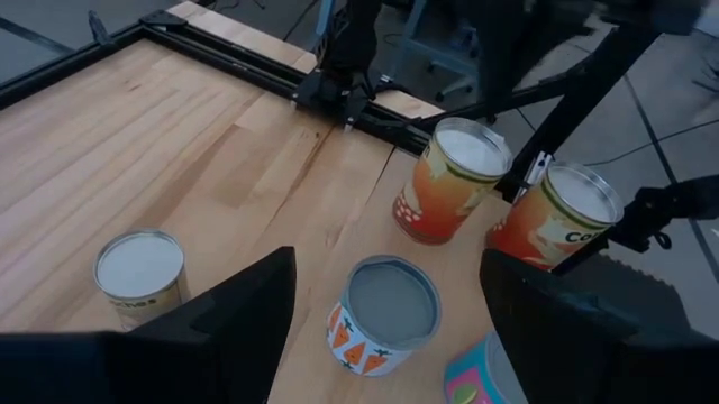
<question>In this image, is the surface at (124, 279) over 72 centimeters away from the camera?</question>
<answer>No.</answer>
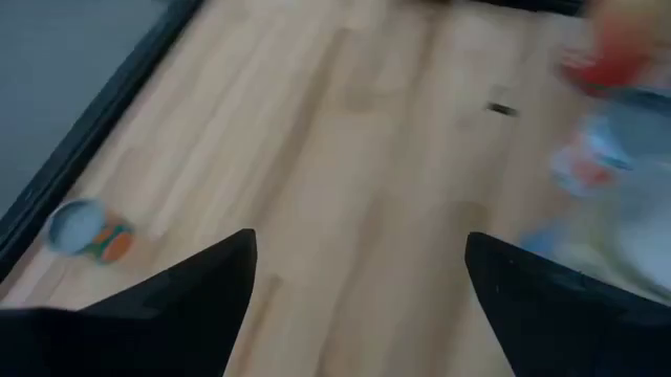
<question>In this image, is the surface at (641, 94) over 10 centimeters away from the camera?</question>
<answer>Yes.</answer>
